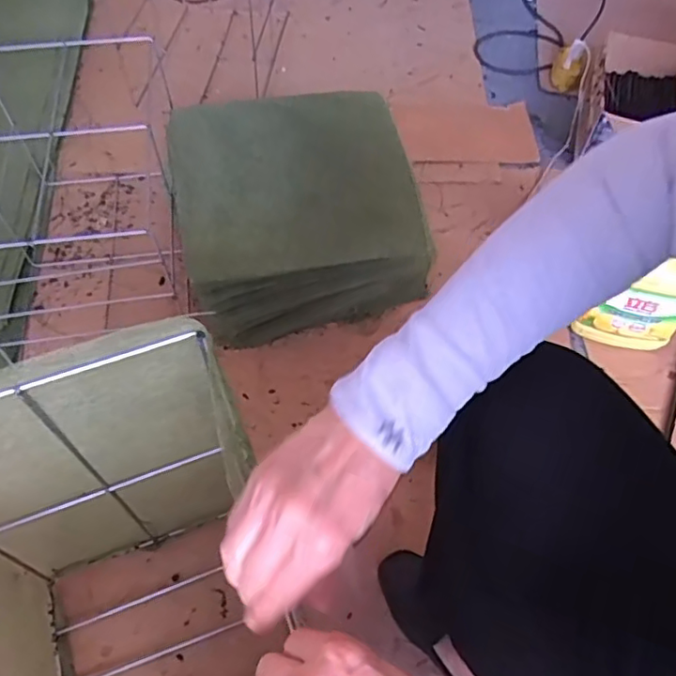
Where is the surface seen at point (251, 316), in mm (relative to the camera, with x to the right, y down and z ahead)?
(-132, -32, 915)

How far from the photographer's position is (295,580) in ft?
1.057

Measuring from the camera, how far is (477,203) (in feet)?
3.650

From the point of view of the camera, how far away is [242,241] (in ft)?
2.693

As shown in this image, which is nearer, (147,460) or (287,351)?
(147,460)

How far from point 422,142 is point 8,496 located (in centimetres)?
94.1

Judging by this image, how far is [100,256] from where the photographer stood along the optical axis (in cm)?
103.2

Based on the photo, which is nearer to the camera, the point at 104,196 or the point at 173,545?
the point at 173,545

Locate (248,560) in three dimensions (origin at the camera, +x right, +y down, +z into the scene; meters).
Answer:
(-0.050, 0.123, 0.334)

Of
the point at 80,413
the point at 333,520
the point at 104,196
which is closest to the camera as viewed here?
the point at 333,520

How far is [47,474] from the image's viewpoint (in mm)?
556

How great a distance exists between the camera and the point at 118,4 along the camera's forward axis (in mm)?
1362

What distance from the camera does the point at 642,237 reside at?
1.056 feet

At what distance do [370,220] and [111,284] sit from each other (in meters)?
0.471

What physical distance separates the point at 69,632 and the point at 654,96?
1.377 metres

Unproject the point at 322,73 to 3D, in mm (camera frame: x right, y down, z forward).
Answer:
(-35, -603, 1376)

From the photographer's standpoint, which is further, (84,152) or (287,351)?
(84,152)

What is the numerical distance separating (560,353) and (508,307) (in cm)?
11.0

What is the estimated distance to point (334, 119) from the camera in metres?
0.932

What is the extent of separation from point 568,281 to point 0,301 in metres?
0.921

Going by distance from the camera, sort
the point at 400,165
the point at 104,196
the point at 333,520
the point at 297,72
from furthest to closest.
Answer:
the point at 297,72, the point at 104,196, the point at 400,165, the point at 333,520

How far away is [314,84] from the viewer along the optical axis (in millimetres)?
1367

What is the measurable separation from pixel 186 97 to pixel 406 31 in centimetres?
54.3
